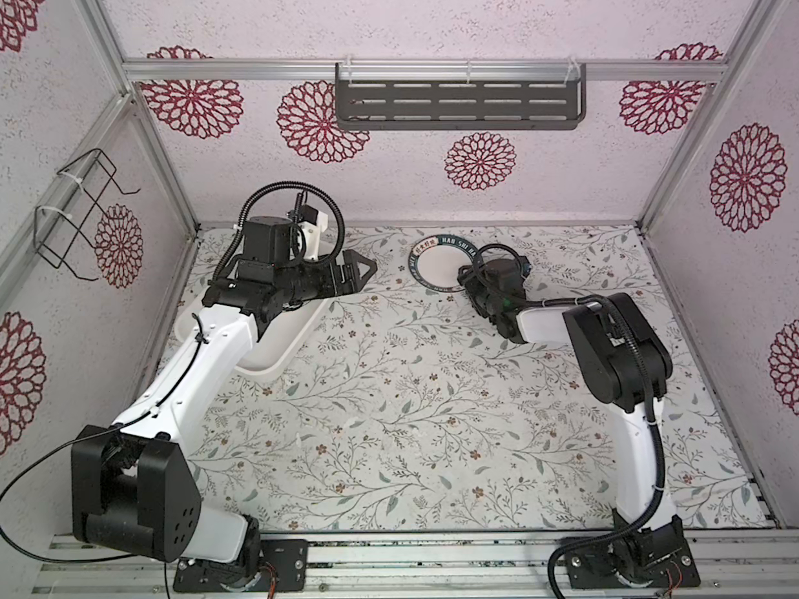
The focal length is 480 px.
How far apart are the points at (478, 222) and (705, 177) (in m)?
0.52
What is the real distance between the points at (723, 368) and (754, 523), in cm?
31.5
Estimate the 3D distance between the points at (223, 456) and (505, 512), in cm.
50.6
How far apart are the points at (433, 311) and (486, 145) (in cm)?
40.7
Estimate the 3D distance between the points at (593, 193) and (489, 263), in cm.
50.0
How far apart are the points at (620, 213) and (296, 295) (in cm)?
95.3
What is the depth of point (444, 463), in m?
0.86
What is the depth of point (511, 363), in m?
0.99
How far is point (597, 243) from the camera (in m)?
1.21
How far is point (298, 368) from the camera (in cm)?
98.9
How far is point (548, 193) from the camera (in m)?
1.22
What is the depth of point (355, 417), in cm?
91.5
